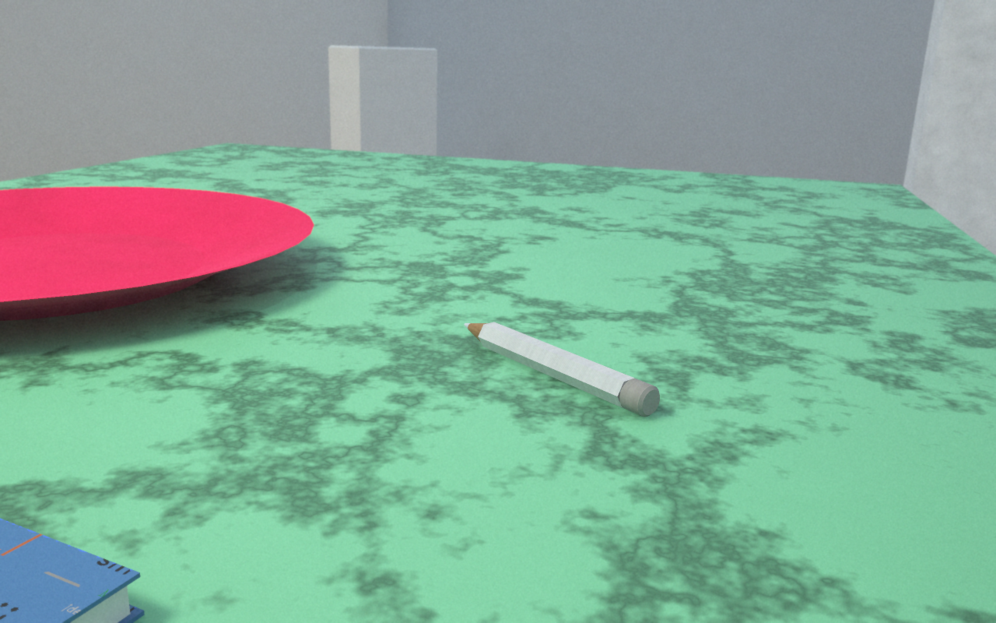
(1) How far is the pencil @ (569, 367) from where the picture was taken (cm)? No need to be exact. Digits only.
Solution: 28
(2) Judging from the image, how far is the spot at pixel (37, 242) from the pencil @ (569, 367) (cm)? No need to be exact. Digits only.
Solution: 32
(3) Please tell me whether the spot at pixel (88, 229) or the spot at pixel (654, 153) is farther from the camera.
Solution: spot at pixel (654, 153)
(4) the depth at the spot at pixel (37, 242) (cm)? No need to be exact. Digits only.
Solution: 45
